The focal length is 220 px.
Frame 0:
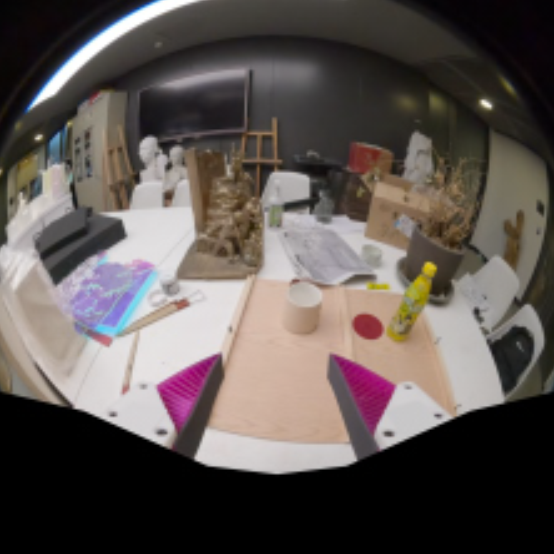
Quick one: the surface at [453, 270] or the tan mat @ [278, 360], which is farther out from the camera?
the surface at [453, 270]

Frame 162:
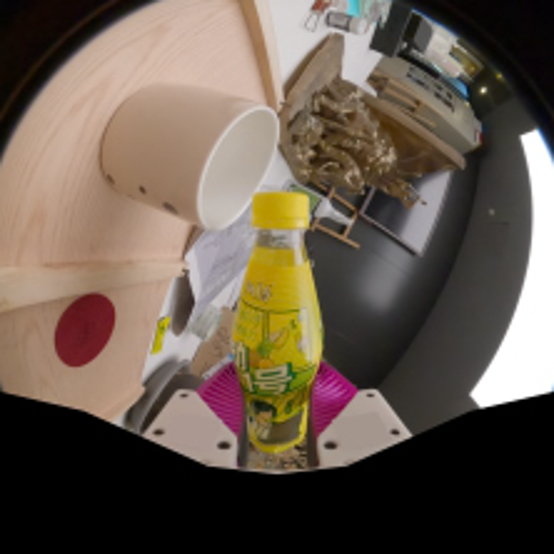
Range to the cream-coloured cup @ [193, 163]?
Around 7.9 cm.

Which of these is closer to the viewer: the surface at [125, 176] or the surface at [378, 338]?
The surface at [125, 176], by the look of it.

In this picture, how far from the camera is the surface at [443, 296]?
It's roughly 221.4 cm from the lens.

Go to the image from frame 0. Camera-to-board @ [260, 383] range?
Maybe 41.2 cm.

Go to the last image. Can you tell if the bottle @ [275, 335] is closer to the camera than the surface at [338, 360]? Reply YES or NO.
YES

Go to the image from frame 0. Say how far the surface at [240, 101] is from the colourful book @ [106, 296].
It's about 240.5 cm.

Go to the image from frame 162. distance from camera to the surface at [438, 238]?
I'd estimate 216.8 cm.

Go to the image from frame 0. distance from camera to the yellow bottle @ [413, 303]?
It's 42.5 cm away.

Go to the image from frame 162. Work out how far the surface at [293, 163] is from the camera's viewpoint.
Its depth is about 48.3 cm.

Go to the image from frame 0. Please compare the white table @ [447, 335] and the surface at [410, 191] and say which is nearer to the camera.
The white table @ [447, 335] is closest.

